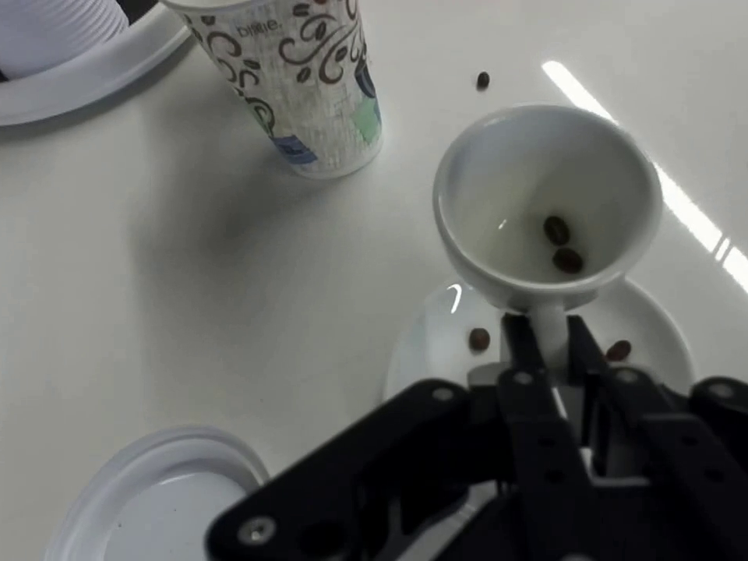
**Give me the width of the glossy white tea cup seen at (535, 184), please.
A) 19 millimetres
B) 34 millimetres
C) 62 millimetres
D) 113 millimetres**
C

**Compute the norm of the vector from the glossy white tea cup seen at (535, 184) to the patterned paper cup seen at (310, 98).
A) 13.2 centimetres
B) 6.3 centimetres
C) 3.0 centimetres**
A

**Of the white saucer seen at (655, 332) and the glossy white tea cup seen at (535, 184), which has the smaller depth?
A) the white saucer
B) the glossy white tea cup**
B

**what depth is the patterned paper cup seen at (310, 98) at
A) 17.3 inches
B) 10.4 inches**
B

